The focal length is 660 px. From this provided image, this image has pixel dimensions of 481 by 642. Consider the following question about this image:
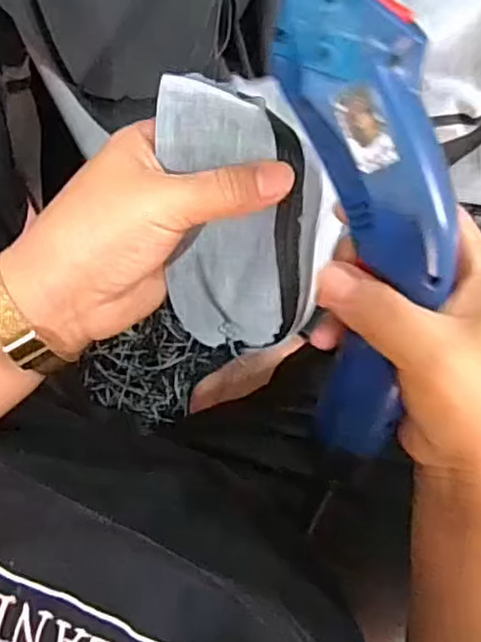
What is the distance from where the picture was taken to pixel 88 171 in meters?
0.28

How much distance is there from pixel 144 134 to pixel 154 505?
19.7 cm

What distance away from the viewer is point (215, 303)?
30.7 cm

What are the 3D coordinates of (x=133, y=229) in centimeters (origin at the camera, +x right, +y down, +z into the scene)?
(-4.4, -3.7, 26.1)

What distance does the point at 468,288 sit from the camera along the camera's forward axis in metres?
0.27

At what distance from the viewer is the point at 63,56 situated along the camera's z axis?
496 mm

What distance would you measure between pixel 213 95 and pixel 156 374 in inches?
19.36

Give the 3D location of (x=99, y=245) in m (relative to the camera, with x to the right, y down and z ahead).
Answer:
(-0.058, -0.031, 0.262)

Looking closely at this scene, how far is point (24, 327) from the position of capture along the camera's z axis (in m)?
0.27

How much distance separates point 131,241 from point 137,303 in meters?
0.04

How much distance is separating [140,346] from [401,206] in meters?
0.51

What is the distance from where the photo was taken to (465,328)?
26.4 cm

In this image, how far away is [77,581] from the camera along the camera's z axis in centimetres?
23.5

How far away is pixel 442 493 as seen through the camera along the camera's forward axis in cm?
30.3

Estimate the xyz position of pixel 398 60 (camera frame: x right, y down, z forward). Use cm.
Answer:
(5.6, -9.3, 23.9)

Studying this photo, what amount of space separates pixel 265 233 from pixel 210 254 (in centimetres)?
3.0

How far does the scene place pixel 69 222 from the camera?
26.7 centimetres

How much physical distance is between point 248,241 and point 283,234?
0.02 m
